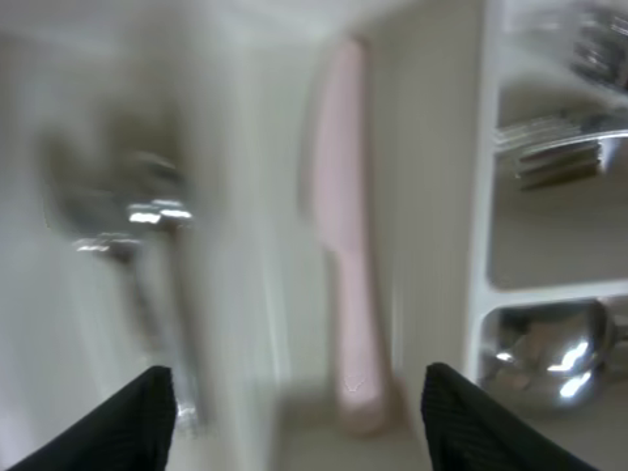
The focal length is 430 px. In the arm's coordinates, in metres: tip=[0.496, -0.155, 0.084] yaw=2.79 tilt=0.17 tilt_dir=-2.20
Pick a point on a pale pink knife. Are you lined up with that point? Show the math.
Pale pink knife: pixel (343, 236)
Going straight down, the gripper lands at: (291, 258)
Error right in the picture ≈ 0.022 m
Error up in the picture ≈ 0.010 m
Picture right, in the arm's axes = (cos(yaw), sin(yaw)) = (cos(2.79), sin(2.79)) = (-0.939, 0.344)
Picture up, in the arm's axes = (-sin(yaw), cos(yaw)) = (-0.344, -0.939)
Move = error right × picture right + error up × picture up = 0.022 × (-0.939, 0.344) + 0.010 × (-0.344, -0.939) = (-0.024, -0.002) m
Goal = tip + move = (0.496, -0.155) + (-0.024, -0.002) = (0.472, -0.157) m
Length of the move = √((-0.024)² + (-0.002)²) = 0.024 m
Lined up (within 0.02 m)? 0.024 ≥ 0.02, so no
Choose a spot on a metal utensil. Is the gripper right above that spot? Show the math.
Metal utensil: pixel (131, 224)
Going straight down, the gripper lands at: (291, 258)
Error right in the picture ≈ -0.061 m
Error up in the picture ≈ 0.017 m
Picture right, in the arm's axes = (cos(yaw), sin(yaw)) = (cos(2.79), sin(2.79)) = (-0.939, 0.344)
Picture up, in the arm's axes = (-sin(yaw), cos(yaw)) = (-0.344, -0.939)
Move = error right × picture right + error up × picture up = -0.061 × (-0.939, 0.344) + 0.017 × (-0.344, -0.939) = (0.051, -0.037) m
Goal = tip + move = (0.496, -0.155) + (0.051, -0.037) = (0.547, -0.192) m
Length of the move = √(0.051² + (-0.037)²) = 0.063 m
Lined up (within 0.02 m)? 0.063 ≥ 0.02, so no
